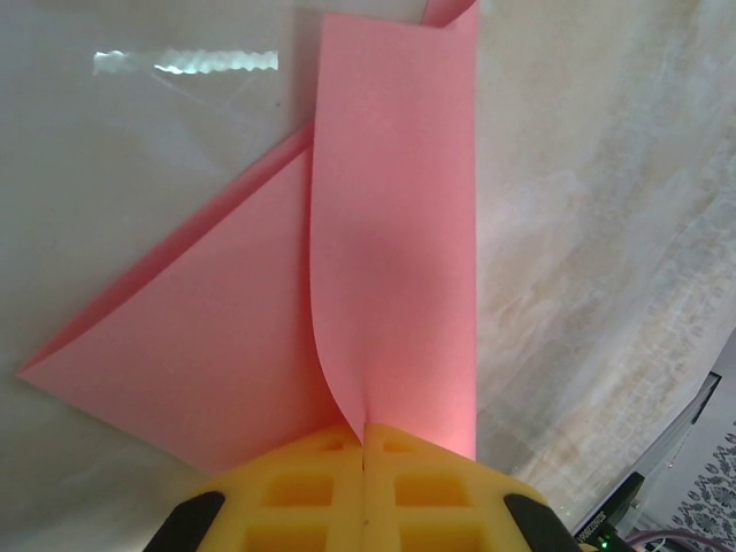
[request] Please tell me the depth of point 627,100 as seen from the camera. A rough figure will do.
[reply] About 12 cm.
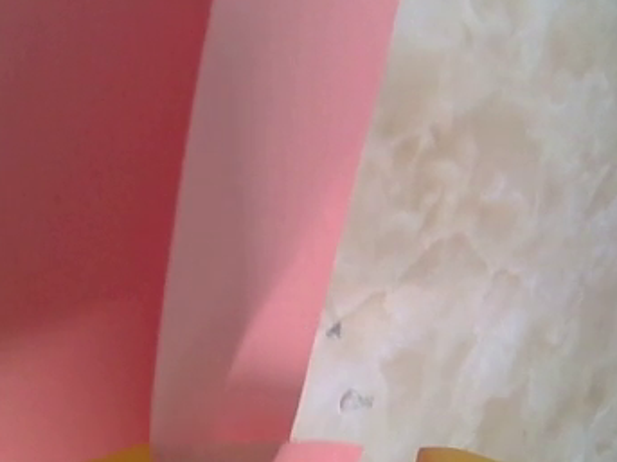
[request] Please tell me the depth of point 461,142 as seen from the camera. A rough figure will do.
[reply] About 19 cm.
